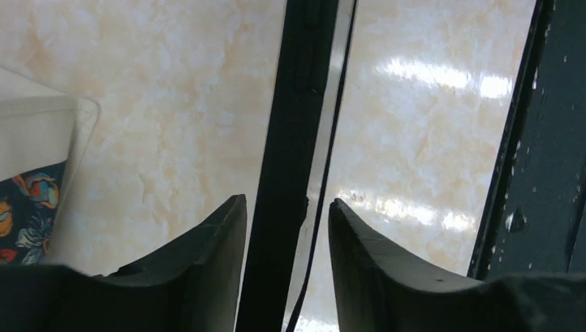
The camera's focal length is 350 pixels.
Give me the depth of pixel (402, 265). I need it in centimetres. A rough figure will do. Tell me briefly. 8 cm or so.
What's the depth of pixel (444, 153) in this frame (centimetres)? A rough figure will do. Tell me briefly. 32 cm, roughly.
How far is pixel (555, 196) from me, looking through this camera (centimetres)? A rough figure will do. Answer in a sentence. The camera is 31 cm from pixel (555, 196).
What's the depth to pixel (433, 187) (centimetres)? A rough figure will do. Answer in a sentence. It's 32 cm away.
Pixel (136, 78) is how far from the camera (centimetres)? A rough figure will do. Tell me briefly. Roughly 33 cm.
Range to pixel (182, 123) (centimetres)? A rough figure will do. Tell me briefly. 33 cm or so.
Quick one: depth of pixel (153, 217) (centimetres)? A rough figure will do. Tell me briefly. Around 33 cm.
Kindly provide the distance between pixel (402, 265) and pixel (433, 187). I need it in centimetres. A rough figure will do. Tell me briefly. Close to 26 cm.
